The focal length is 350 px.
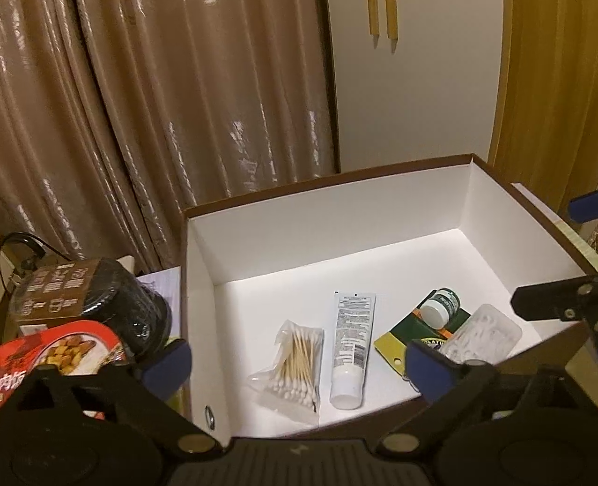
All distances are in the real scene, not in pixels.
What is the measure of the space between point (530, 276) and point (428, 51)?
0.521m

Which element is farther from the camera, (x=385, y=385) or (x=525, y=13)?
(x=525, y=13)

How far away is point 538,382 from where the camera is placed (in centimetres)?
7.3

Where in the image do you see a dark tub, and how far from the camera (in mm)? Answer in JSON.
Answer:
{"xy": [90, 297], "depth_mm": 297}

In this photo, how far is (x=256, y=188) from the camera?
1418 mm

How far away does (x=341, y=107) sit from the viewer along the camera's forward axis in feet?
3.892

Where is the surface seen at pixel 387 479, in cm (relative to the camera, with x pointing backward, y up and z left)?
(-4.8, -4.0, -1.5)

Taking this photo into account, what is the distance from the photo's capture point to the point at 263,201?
35.4 centimetres

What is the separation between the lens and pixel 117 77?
0.970m

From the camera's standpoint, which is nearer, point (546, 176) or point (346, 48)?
point (546, 176)

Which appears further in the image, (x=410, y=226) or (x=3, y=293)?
(x=3, y=293)

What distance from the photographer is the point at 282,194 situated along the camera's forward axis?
0.356 metres

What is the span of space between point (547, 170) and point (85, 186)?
146.8 cm

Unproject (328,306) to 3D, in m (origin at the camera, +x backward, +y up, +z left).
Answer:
(-0.379, -0.069, -0.033)

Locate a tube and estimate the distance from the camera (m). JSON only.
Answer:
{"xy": [350, 343], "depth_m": 0.316}

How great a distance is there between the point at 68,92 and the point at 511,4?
1.238 m

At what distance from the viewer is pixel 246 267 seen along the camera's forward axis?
1.339 ft

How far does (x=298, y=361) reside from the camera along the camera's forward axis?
1.006 feet

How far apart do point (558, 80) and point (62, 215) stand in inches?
61.64
